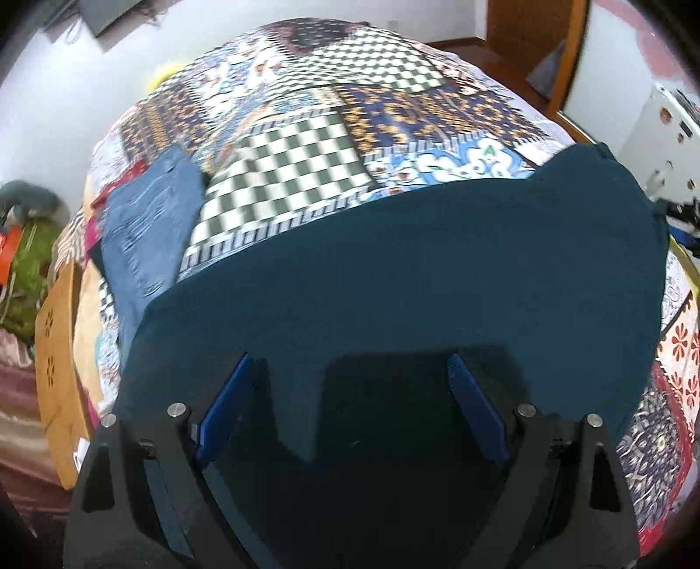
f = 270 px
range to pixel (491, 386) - 8 cm
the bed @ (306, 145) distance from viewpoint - 23 cm
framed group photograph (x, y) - framed group photograph not found
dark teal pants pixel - (416, 272)
